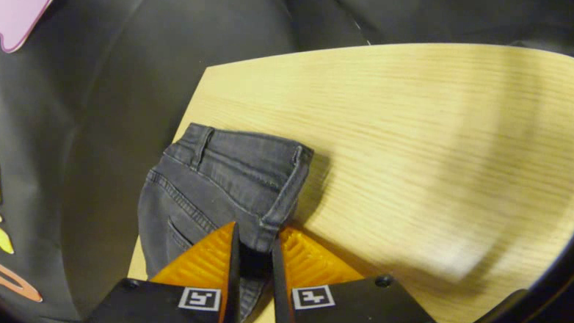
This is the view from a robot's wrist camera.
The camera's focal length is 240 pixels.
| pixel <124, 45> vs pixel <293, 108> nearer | pixel <293, 108> |
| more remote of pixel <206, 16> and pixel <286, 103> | pixel <206, 16> |
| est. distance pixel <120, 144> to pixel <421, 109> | 45cm |
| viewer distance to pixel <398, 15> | 46cm |
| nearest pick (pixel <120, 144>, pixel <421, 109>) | pixel <421, 109> |
